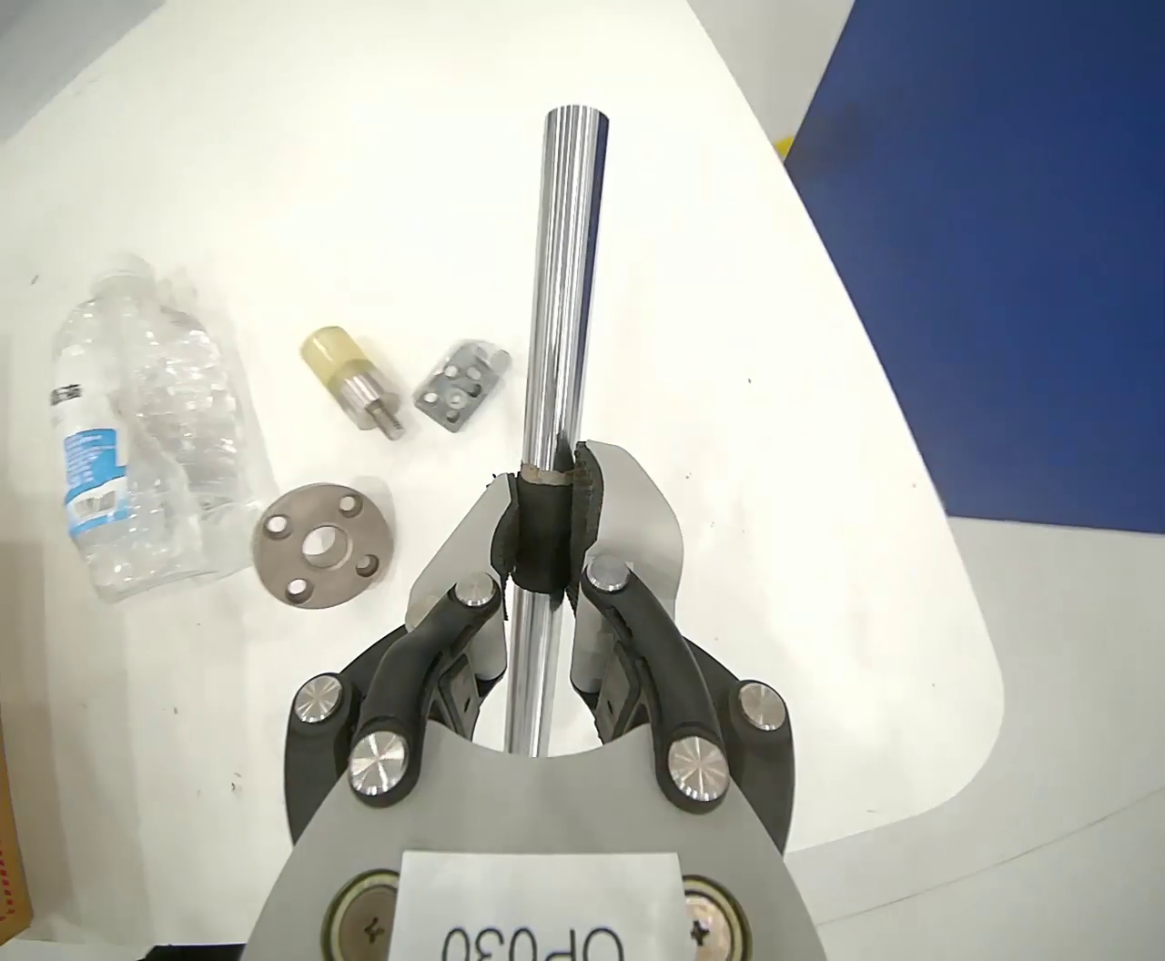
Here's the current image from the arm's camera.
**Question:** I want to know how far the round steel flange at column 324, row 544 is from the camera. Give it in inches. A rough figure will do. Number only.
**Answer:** 8

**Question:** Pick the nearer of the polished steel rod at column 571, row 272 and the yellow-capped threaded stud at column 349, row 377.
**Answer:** polished steel rod

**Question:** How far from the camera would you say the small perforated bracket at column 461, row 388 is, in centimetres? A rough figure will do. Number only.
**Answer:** 20

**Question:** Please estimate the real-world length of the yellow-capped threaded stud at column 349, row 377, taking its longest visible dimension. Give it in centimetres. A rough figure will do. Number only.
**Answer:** 6

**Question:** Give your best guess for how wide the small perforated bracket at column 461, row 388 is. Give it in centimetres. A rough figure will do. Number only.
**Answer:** 3

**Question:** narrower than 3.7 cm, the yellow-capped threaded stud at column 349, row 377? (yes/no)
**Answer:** Yes

